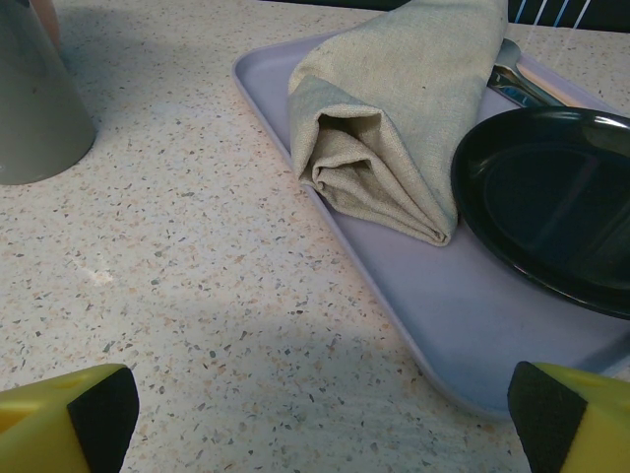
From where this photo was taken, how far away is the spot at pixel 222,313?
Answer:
18.2 centimeters
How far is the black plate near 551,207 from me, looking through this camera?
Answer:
20.5 centimeters
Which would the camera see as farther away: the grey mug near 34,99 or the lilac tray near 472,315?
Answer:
the grey mug
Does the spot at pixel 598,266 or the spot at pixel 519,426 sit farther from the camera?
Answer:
the spot at pixel 598,266
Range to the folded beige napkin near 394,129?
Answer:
18.2 centimeters
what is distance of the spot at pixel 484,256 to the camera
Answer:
19.6 centimeters
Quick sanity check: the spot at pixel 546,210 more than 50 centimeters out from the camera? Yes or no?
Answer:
no
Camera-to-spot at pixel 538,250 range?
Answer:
18.6 centimeters
